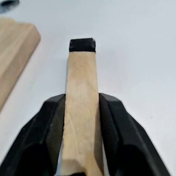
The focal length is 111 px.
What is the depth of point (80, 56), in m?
0.111
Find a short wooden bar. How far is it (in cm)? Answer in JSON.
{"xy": [81, 73], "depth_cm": 10.3}
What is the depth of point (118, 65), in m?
0.119
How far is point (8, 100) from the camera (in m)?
0.114
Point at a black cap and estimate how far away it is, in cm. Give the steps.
Pixel: (82, 45)
Edges: (69, 44), (95, 45)
Apparent size = √((95 - 69)² + (45 - 44)²) = 26 px
Real size ≈ 2.7 cm
Distance from the camera = focal length × real size / apparent size = 111 × 2.7 / 26 = 11.5 cm
